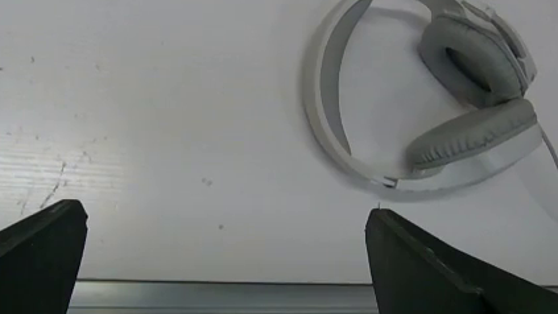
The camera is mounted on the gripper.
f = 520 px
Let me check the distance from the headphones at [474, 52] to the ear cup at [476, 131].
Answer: Roughly 3.1 inches
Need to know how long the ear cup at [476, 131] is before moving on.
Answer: Roughly 4.5 inches
